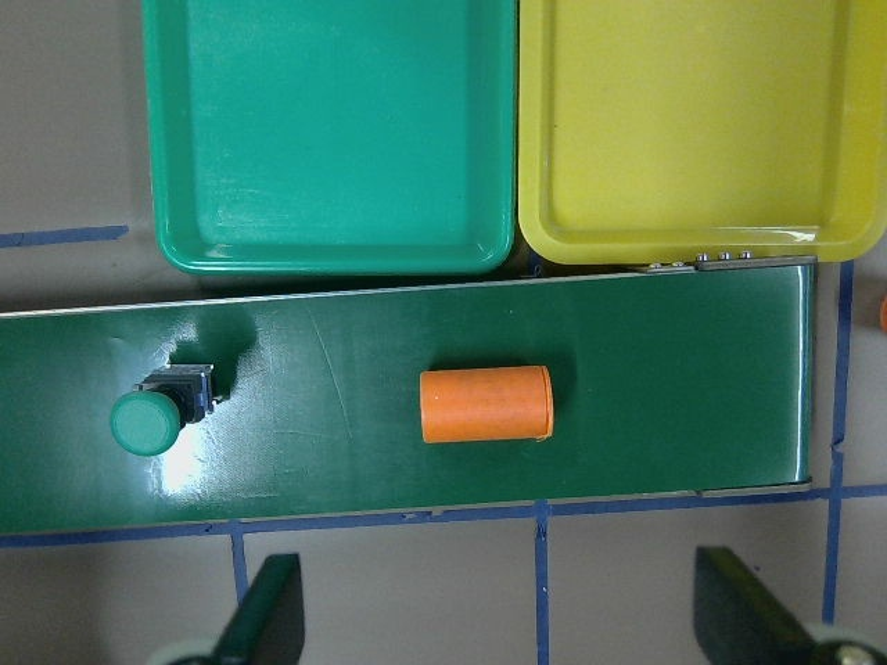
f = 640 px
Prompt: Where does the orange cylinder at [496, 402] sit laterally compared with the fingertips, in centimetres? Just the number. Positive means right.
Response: 1.8

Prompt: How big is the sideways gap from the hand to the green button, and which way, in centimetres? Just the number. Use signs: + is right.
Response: -18.4

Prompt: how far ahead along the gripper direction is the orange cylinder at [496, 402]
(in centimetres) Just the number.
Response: 23.8

